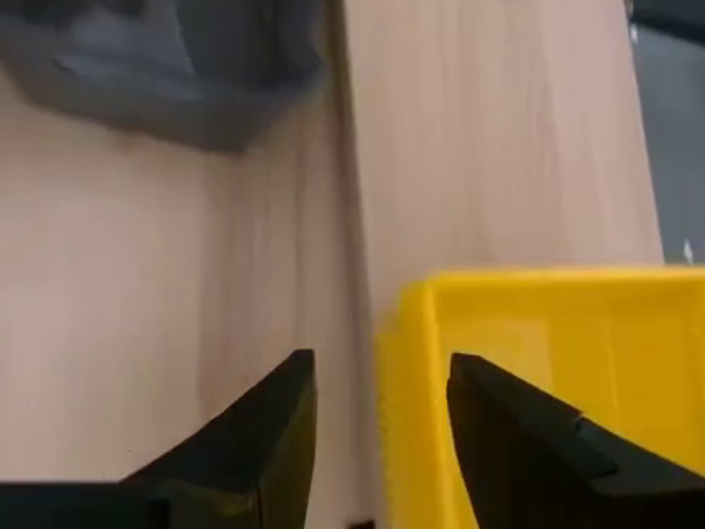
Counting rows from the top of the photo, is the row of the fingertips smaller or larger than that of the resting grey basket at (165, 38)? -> larger
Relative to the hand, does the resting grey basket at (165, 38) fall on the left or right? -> left
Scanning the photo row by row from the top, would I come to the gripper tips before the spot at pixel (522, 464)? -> yes
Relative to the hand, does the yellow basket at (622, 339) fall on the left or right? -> right
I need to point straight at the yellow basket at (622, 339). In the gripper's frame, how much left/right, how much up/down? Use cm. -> 12.3 right and 6.0 down
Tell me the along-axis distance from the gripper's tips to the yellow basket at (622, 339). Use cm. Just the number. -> 12.9
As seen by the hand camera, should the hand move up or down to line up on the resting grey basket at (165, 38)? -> up
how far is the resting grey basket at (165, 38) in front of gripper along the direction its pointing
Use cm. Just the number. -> 20.5
